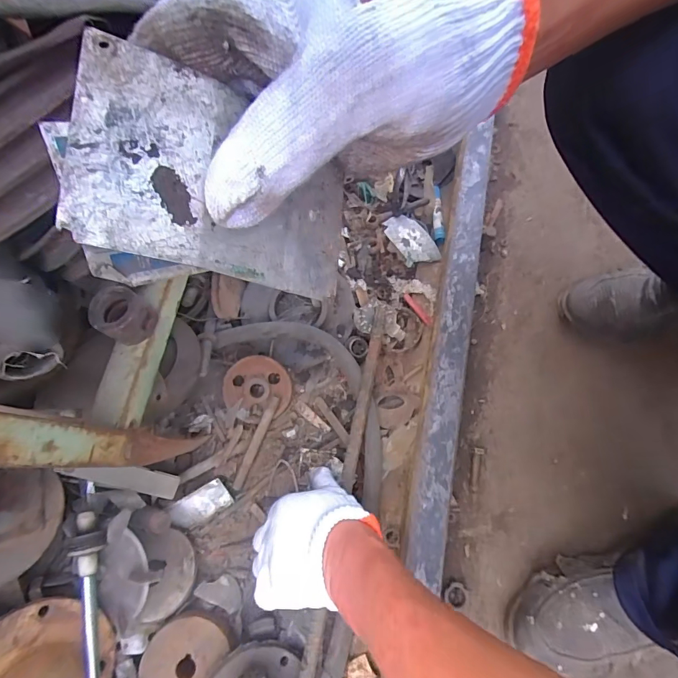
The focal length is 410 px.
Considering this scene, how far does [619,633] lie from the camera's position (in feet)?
1.352

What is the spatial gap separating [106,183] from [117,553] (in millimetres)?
392

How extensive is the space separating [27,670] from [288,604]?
0.204 meters

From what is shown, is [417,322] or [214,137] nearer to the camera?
[214,137]

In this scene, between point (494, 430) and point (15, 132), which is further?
point (494, 430)

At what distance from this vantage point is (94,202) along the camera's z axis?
4.94 inches

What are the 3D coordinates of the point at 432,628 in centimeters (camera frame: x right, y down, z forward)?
(5.8, 17.8, 25.4)

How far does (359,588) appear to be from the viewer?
0.301 meters

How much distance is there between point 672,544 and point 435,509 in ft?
0.750

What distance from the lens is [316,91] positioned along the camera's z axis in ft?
0.407

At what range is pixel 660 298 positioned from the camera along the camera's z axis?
523 millimetres

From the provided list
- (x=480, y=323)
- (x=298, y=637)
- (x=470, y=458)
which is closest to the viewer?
(x=298, y=637)

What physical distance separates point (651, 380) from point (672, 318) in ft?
0.292

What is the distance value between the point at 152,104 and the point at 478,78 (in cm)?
10.8

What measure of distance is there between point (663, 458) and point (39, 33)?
74.0 centimetres

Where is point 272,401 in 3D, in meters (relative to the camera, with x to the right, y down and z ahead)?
(-0.080, 0.075, 0.495)

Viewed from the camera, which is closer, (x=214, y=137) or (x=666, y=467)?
(x=214, y=137)

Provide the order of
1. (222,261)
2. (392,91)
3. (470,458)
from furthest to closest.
(470,458)
(222,261)
(392,91)

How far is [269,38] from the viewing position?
13.2cm

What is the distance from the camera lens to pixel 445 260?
492 millimetres

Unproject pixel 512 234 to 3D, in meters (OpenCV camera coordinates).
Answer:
(0.257, -0.155, 0.612)

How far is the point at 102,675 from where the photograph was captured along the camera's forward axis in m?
0.378

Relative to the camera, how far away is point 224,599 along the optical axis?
1.399ft
